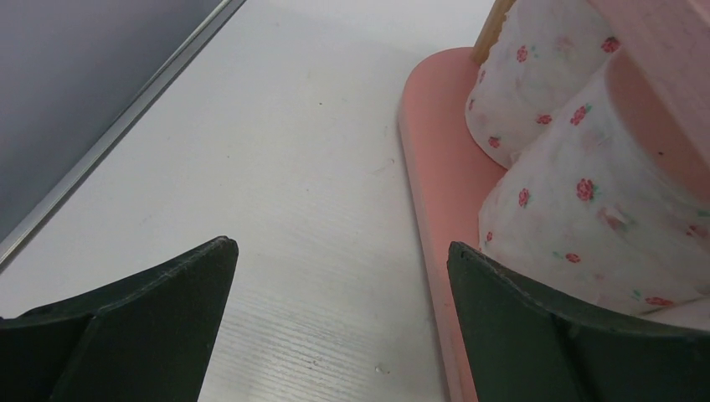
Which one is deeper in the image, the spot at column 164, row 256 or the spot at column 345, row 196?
the spot at column 345, row 196
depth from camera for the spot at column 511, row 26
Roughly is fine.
9 inches
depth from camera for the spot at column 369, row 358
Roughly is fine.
8 inches
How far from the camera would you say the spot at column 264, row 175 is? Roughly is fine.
10 inches
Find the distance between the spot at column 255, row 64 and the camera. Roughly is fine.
13 inches
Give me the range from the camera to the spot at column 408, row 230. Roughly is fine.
10 inches
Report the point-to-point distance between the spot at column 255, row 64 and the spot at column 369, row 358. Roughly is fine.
10 inches
